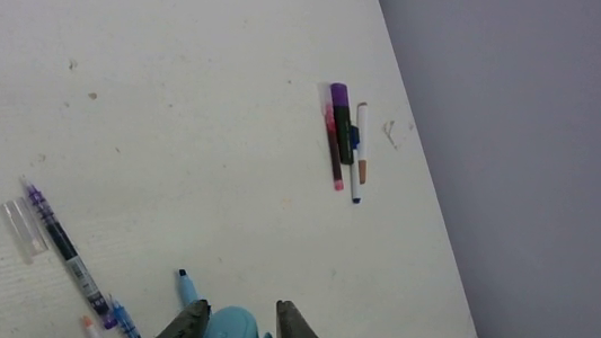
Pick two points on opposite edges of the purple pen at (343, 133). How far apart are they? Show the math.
True size: about 10.5 cm
Opposite edges: (338, 84), (347, 163)
Size in pixels = sqrt((347 - 338)^2 + (163 - 84)^2) = 80 px
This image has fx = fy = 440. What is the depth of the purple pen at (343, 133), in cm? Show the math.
Depth = focal length * true size / size in pixels = 440 * 10.5 / 80 = 57.8 cm
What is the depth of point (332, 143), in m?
0.546
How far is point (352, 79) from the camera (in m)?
0.612
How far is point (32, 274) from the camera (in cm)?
29.5
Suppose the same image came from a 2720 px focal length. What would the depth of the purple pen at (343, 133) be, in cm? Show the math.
Depth = focal length * true size / size in pixels = 2720 * 10.5 / 80 = 357.0 cm
